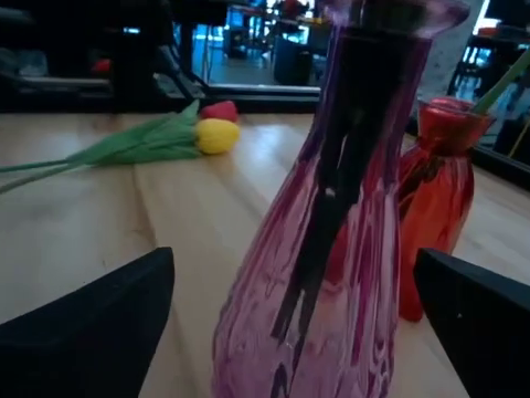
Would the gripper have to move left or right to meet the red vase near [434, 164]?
Right.
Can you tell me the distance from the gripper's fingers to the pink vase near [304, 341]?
Approximately 2.3cm.
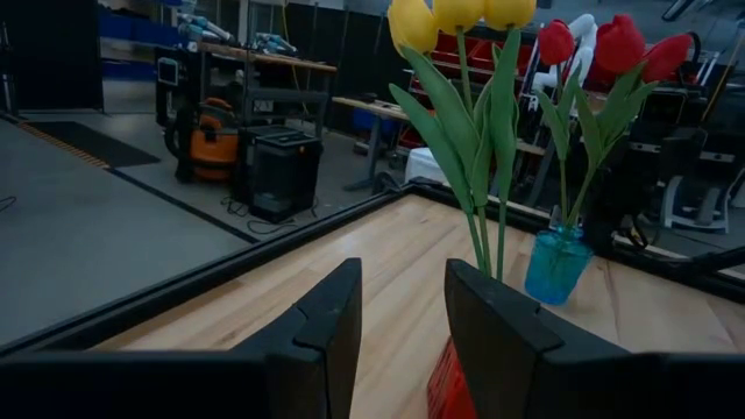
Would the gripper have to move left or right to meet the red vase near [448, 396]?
Right.
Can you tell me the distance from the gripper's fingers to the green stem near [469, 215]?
Approximately 16.8cm.
